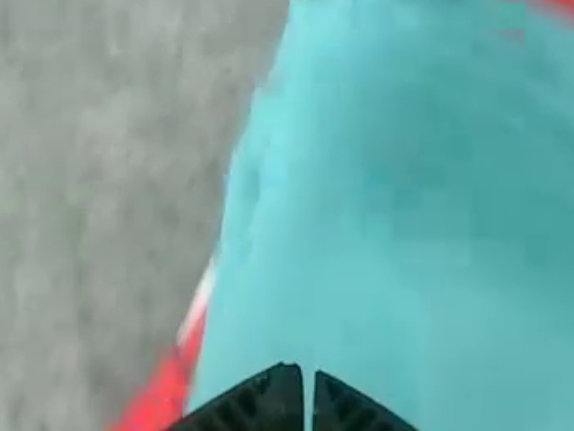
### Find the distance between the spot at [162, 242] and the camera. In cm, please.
19.8 cm

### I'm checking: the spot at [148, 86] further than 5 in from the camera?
yes

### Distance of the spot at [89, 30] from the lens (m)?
0.184 m

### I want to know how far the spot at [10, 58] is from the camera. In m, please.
0.187 m

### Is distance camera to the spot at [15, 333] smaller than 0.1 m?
no

